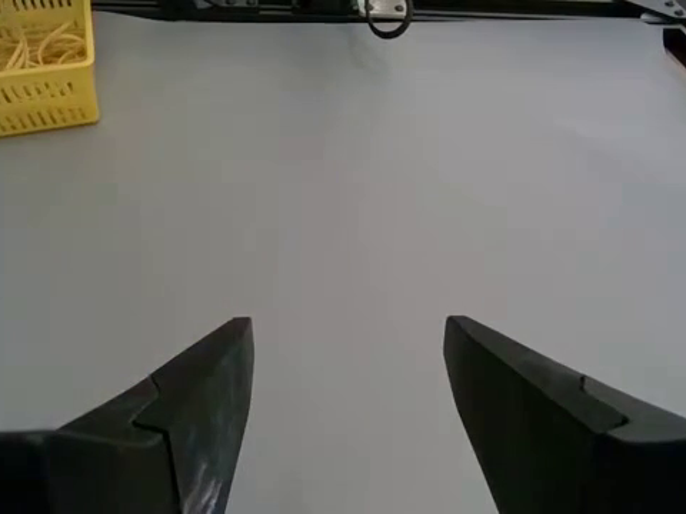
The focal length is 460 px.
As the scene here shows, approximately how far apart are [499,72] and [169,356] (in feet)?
1.198

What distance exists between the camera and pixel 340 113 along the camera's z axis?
369 mm

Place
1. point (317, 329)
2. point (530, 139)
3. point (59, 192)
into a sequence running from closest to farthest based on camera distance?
point (317, 329) < point (59, 192) < point (530, 139)

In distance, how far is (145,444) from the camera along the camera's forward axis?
0.050 m

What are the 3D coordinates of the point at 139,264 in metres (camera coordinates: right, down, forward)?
(-0.121, 0.005, 0.268)

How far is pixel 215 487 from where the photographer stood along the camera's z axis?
0.246 feet

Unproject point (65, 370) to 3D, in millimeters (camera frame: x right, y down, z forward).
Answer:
(-142, 58, 225)

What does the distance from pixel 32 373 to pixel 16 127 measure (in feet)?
0.645

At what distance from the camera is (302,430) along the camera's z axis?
22.1cm

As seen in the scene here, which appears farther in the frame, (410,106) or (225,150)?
(410,106)

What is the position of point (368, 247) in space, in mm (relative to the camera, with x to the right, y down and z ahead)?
(15, -6, 293)

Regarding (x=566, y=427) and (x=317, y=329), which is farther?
(x=317, y=329)

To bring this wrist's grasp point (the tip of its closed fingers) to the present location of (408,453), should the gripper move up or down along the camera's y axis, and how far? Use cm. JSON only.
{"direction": "down", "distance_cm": 7.3}

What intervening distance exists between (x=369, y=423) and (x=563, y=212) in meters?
0.203

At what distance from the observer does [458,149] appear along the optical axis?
1.169ft

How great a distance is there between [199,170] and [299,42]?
0.606 feet

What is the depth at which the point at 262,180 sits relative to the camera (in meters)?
0.319

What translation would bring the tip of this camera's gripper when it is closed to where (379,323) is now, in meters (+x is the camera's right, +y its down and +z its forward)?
(0.017, 0.018, 0.152)

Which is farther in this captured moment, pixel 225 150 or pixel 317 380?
pixel 225 150

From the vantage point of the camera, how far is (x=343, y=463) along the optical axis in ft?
0.703

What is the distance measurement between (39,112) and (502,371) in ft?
1.172

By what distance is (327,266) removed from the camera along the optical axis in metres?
0.281

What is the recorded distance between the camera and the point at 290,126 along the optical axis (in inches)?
13.96

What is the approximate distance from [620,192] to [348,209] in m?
0.197

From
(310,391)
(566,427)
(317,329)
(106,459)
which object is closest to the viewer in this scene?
(106,459)

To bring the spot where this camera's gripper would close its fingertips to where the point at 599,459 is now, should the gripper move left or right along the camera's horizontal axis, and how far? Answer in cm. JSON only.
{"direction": "right", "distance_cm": 3.0}

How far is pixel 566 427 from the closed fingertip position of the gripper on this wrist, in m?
0.052
